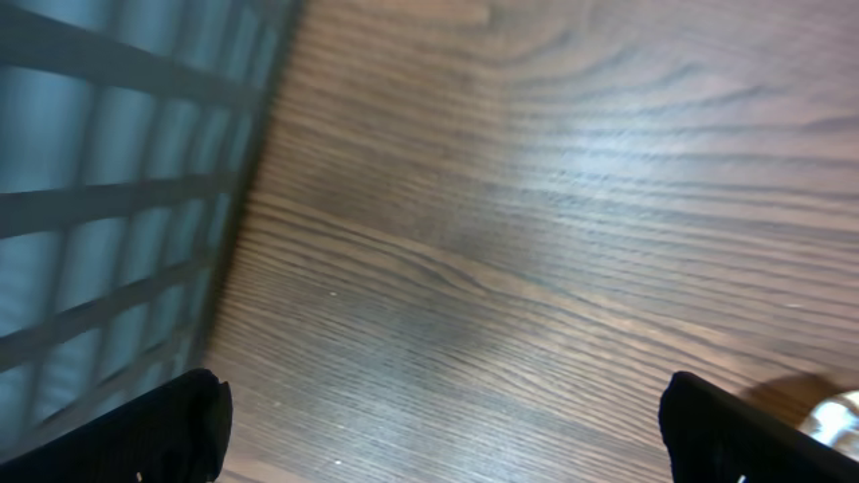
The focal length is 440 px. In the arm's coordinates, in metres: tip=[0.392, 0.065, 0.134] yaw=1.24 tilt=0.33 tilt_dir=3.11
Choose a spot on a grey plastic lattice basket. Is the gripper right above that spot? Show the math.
Grey plastic lattice basket: pixel (138, 78)
Going straight down, the gripper lands at: (455, 268)
Error right in the image: about -0.079 m
Error up in the image: about 0.072 m
Image right, in the arm's axes = (cos(yaw), sin(yaw)) = (cos(1.24), sin(1.24)) = (0.325, 0.946)
Image up, in the arm's axes = (-sin(yaw), cos(yaw)) = (-0.946, 0.325)
Move = error right * image right + error up * image up = -0.079 * (0.325, 0.946) + 0.072 * (-0.946, 0.325) = (-0.094, -0.051) m
New position = tip + move = (0.392, 0.065) + (-0.094, -0.051) = (0.298, 0.014) m
Length of the move = sqrt((-0.094)^2 + (-0.051)^2) = 0.107 m
Lined up (within 0.02 m)? 0.107 >= 0.02, so no
